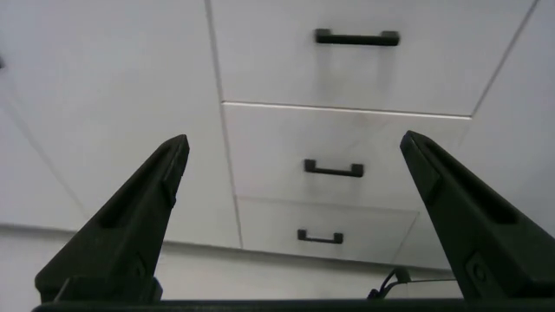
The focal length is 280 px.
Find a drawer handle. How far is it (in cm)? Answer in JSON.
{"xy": [388, 39], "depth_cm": 34.2}
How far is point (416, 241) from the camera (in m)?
0.625
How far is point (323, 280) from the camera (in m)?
0.742
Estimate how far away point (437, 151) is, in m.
0.109
